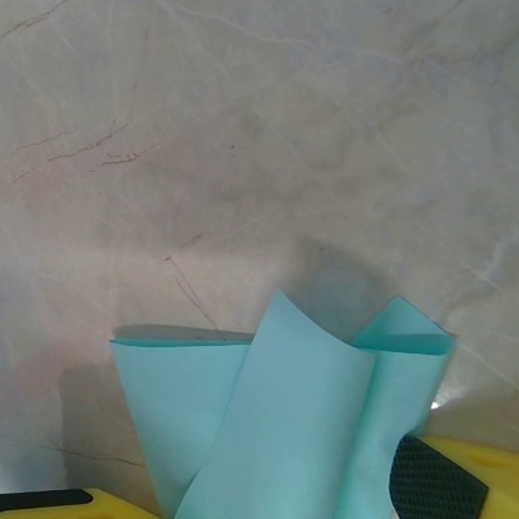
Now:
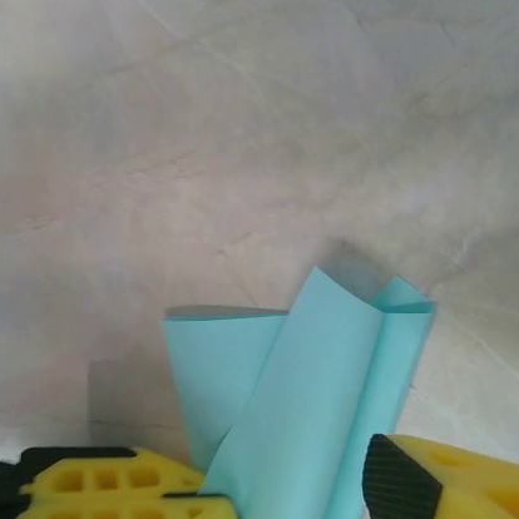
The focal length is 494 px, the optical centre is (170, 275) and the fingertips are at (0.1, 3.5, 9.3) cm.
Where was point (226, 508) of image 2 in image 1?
out of view
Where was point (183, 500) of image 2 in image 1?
out of view
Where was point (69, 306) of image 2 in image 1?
[11, 319]
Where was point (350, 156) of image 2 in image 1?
[324, 125]
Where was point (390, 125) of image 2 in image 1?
[380, 77]
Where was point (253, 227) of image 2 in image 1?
[204, 227]
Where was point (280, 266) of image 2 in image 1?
[240, 278]
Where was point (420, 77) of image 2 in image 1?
out of view
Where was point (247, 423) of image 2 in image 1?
[215, 470]
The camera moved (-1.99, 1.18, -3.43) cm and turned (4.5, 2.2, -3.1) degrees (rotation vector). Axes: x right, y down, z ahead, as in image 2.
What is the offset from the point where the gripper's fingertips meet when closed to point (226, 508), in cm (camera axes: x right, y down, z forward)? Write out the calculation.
In image 1: out of view, so can't triangulate
Depth ≈ 15.0 cm
Right of the camera = (x - centre x) · depth / focal length = (226 - 170) · 15.0 / 494 = 1.7 cm
Down from the camera = (y - centre y) · depth / focal length = (508 - 275) · 15.0 / 494 = 7.1 cm
From the fingertips = (right, down, depth) - fingertips = (1.7, 7.1, 15.0) - (0.1, 3.5, 9.3) = (1.6, 3.6, 5.7) cm
Would the fingertips close on that exact spot? no
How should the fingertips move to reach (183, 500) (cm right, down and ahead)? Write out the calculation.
In image 1: out of view, so can't triangulate
Depth ≈ 15.0 cm
Right of the camera = (x - centre x) · depth / focal length = (183 - 170) · 15.0 / 494 = 0.4 cm
Down from the camera = (y - centre y) · depth / focal length = (500 - 275) · 15.0 / 494 = 6.8 cm
From the fingertips = (right, down, depth) - fingertips = (0.4, 6.8, 15.0) - (0.1, 3.5, 9.3) = (0.3, 3.3, 5.7) cm
Would the fingertips close on that exact spot? no
